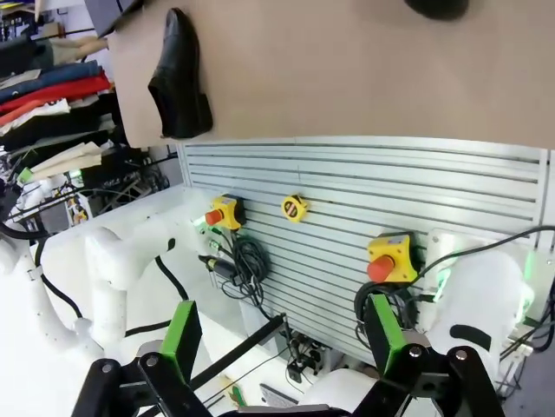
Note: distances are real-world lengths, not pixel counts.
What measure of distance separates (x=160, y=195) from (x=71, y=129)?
0.802m

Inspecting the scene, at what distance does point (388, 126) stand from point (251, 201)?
525 millimetres

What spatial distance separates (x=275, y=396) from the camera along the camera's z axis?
40.47 inches

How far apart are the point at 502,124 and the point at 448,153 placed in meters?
0.181

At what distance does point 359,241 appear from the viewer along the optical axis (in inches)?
25.35

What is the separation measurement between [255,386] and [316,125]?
1.076m

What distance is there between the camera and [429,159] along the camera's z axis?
0.471 meters

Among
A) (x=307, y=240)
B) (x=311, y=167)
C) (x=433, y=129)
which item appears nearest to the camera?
(x=433, y=129)

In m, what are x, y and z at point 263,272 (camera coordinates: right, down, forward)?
(-0.040, 0.161, 0.887)

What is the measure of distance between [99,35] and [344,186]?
80.9 cm

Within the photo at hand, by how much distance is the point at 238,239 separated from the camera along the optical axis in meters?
0.916

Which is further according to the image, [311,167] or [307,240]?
[307,240]

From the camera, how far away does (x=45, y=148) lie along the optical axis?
1400 millimetres

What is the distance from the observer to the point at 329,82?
0.394 meters

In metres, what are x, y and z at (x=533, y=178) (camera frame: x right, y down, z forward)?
(0.380, -0.055, 0.354)

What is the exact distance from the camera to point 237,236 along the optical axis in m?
0.936

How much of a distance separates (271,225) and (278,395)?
646 millimetres

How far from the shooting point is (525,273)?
390mm

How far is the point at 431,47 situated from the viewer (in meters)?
0.285

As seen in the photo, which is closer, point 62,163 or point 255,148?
point 255,148

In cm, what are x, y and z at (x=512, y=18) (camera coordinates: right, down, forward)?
(23.8, -19.9, 20.6)

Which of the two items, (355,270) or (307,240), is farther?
(307,240)

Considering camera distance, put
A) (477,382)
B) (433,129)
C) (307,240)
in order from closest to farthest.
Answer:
(477,382) → (433,129) → (307,240)
